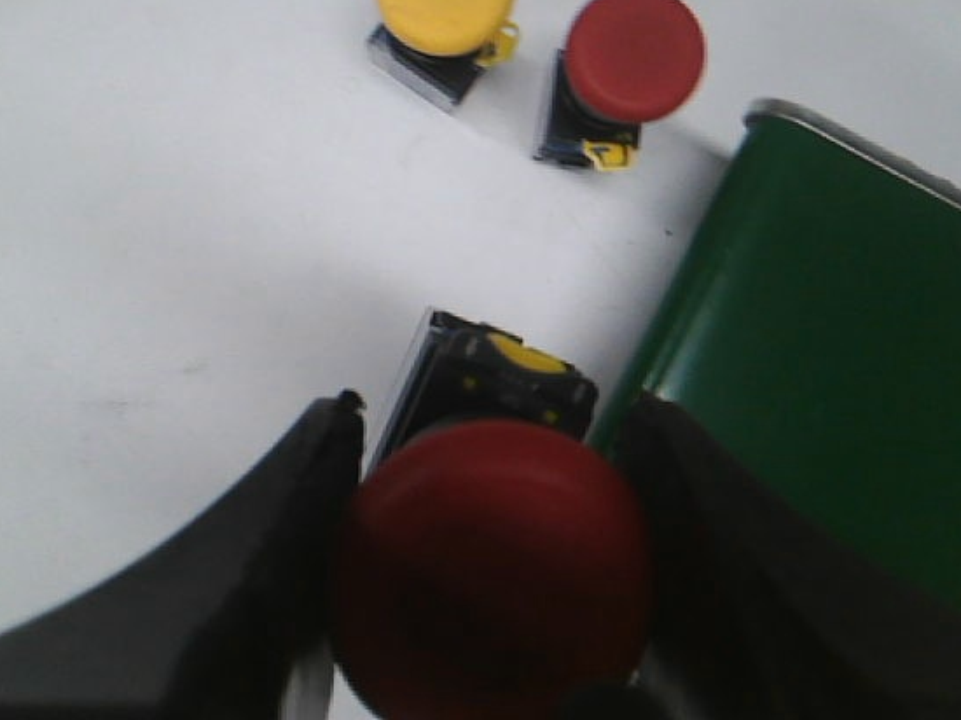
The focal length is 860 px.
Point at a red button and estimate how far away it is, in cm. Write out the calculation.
Position in the image: (636, 39)
Opposite edges: (573, 24), (695, 85)
Size in the image = sqrt((695 - 573)^2 + (85 - 24)^2) = 136 px
Real size ≈ 3.6 cm
Depth = focal length * real size / size in the image = 860 * 3.6 / 136 = 22.8 cm
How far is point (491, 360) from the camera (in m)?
0.129
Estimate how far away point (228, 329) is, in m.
0.287
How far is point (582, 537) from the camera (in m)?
0.093
